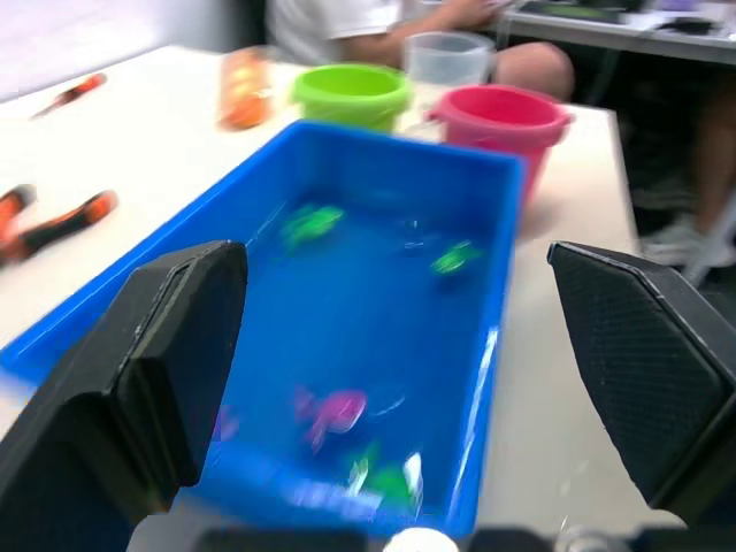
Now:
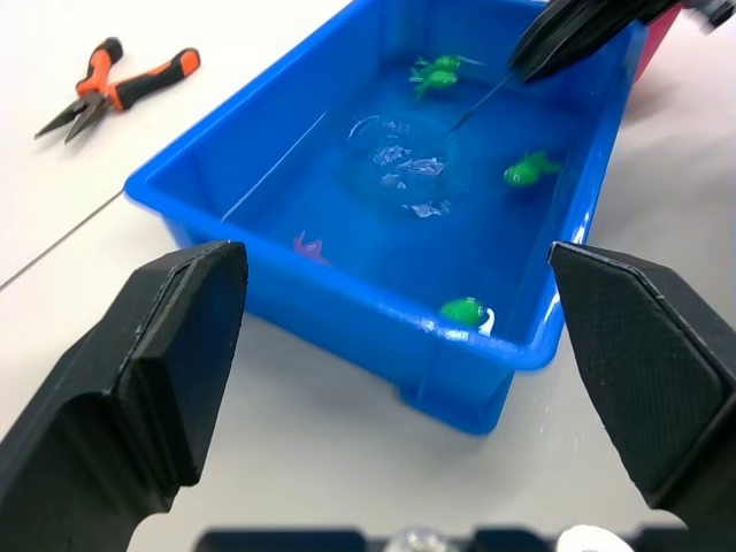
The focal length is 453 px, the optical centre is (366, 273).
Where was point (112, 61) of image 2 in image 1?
[17, 210]
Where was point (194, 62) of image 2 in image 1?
[106, 208]
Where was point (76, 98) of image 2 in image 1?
out of view
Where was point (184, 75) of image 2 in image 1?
[94, 220]
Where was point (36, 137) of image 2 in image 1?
out of view
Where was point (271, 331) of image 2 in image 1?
hidden
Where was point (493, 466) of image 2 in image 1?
out of view
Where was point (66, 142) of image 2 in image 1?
out of view
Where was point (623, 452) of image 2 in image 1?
on the gripper
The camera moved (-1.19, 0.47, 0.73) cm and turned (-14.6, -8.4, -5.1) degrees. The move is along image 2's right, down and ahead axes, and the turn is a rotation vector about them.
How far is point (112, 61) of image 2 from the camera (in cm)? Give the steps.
Same point in image 1: (17, 210)
Lens distortion: small
Corrected for the turn = (17, 210) rotated by (14.6, 8.4, 5.1) degrees = (103, 69)
Parallax in x = 103 - 112 = -9 px, too small to triangulate
Depth by eye: about 36.7 cm
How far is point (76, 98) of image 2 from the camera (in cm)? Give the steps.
Same point in image 1: out of view, so can't triangulate
Depth by eye: about 34.7 cm
